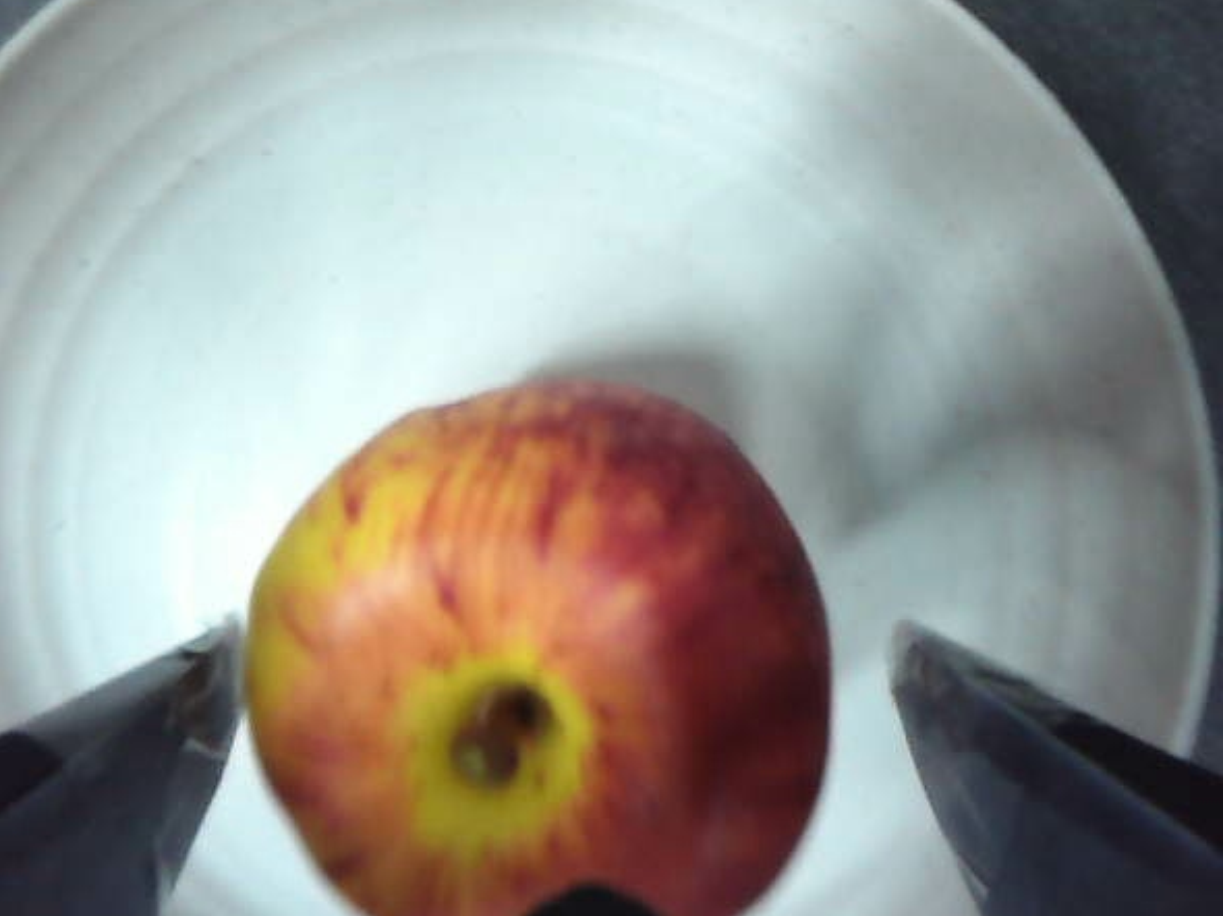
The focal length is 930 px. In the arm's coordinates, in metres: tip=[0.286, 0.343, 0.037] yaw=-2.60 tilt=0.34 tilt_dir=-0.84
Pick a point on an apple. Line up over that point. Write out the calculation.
Apple: pixel (537, 761)
Spot straight below the gripper: (575, 647)
Offset right in the image ≈ -0.002 m
Offset up in the image ≈ -0.003 m
Image right, in the arm's axes = (cos(yaw), sin(yaw)) = (cos(-2.60), sin(-2.60)) = (-0.857, -0.516)
Image up, in the arm's axes = (-sin(yaw), cos(yaw)) = (0.516, -0.857)
Move = offset right · image right + offset up · image up = -0.002 · (-0.857, -0.516) + (-0.003) · (0.516, -0.857) = (0.000, 0.004) m
Goal = tip + move = (0.286, 0.343) + (0.000, 0.004) = (0.286, 0.347) m
Distance to move = √(0.000² + 0.004²) = 0.004 m
Lined up already (within 0.02 m)? 0.004 < 0.02, so yes
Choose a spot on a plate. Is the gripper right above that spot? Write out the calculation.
Plate: pixel (208, 284)
Spot straight below the gripper: (575, 647)
Offset right in the image ≈ -0.064 m
Offset up in the image ≈ 0.055 m
Image right, in the arm's axes = (cos(yaw), sin(yaw)) = (cos(-2.60), sin(-2.60)) = (-0.857, -0.516)
Image up, in the arm's axes = (-sin(yaw), cos(yaw)) = (0.516, -0.857)
Move = offset right · image right + offset up · image up = -0.064 · (-0.857, -0.516) + 0.055 · (0.516, -0.857) = (0.083, -0.014) m
Goal = tip + move = (0.286, 0.343) + (0.083, -0.014) = (0.369, 0.329) m
Distance to move = √(0.083² + (-0.014)²) = 0.084 m
Lined up (within 0.02 m)? 0.084 ≥ 0.02, so no
